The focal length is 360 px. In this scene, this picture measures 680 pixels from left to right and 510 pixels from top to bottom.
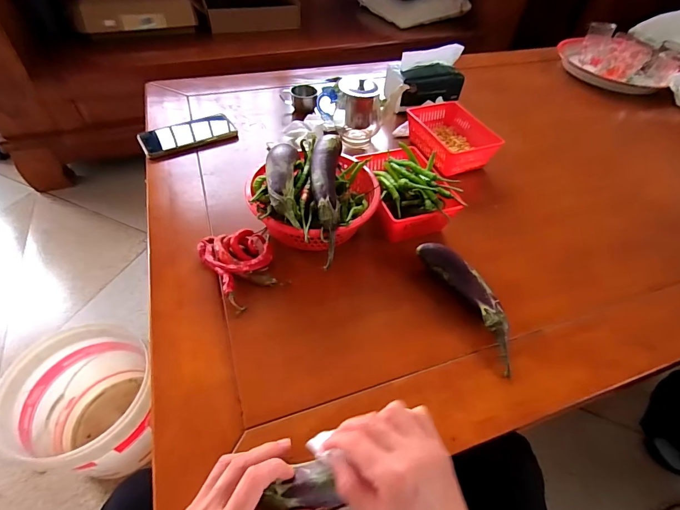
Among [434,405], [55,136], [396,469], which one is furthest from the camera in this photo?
[55,136]

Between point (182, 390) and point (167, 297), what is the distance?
0.421 feet

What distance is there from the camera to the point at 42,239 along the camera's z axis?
4.490ft

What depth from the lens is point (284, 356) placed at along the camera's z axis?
422 mm

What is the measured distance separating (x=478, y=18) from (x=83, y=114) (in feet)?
5.43

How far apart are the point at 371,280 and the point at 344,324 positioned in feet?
0.24

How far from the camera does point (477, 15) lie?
64.01 inches

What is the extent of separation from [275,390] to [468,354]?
22.1cm

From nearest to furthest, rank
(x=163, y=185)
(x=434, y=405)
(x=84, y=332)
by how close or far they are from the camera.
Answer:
1. (x=434, y=405)
2. (x=163, y=185)
3. (x=84, y=332)

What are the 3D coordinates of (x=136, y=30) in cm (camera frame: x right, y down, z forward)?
(-73.9, -81.6, 132.0)

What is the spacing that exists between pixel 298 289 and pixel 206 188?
264 mm

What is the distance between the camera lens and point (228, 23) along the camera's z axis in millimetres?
1450

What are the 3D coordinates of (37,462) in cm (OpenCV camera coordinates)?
(-49.3, 33.8, 59.1)

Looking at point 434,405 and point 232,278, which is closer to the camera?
point 434,405

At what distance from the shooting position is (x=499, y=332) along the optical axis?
417 millimetres

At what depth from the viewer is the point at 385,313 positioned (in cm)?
45.4

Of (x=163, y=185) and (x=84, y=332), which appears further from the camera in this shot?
(x=84, y=332)

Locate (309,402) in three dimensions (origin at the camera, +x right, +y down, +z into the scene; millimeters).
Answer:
(-33, 159, 391)

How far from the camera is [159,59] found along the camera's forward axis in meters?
1.38

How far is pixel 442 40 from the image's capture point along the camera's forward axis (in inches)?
67.23

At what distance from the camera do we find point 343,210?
0.49 meters

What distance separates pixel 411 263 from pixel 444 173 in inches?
9.03

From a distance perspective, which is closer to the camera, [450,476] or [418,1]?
[450,476]
